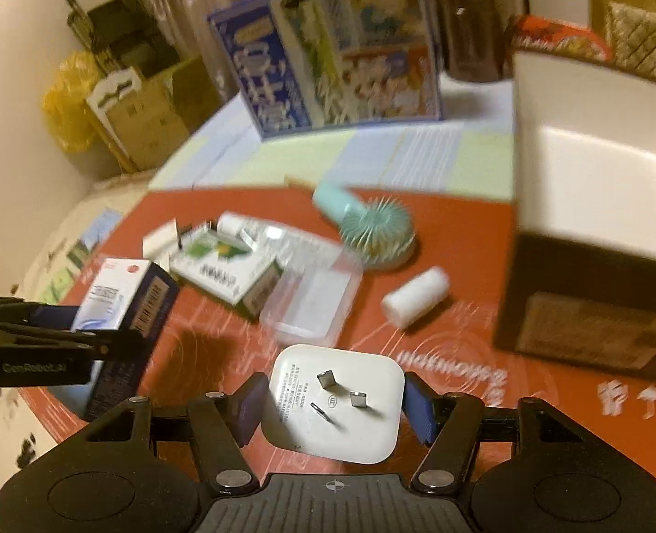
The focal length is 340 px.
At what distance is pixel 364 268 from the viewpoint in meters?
0.29

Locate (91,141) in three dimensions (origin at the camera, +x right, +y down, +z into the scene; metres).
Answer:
(-1.093, -0.609, 1.262)

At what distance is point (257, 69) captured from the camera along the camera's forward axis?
41.7 centimetres

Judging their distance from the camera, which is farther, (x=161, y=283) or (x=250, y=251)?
(x=250, y=251)

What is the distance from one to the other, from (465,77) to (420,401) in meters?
0.57

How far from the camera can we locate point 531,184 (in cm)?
31.1

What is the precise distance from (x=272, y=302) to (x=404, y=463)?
0.17 metres

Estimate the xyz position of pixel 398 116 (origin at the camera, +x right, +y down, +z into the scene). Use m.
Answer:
(0.096, -0.208, 0.438)

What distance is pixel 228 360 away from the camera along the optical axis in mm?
273

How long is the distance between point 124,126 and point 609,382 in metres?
1.60

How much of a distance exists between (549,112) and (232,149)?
47.7cm

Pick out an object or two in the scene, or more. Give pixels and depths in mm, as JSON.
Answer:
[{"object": "white plug adapter", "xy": [336, 408], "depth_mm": 118}, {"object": "green medicine box", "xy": [225, 272], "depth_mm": 298}, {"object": "red mat", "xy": [451, 235], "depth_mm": 300}, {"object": "mint hand fan", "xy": [373, 231], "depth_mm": 281}, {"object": "white cylinder", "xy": [416, 300], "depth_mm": 238}, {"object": "blue milk carton box", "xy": [336, 60], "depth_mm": 389}]

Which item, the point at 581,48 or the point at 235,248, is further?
the point at 581,48

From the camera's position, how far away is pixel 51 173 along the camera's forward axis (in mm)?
1257

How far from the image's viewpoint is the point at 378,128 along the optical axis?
1.486 ft

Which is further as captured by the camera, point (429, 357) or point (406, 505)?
point (429, 357)

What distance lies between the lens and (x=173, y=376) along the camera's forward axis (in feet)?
0.91

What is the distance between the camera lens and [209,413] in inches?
3.19
